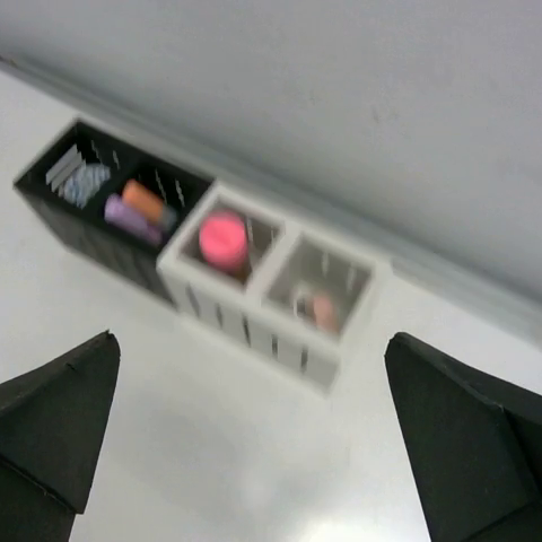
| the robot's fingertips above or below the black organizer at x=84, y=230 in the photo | below |
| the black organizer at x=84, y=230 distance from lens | 449 mm |
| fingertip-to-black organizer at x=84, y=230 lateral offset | 174 mm left |
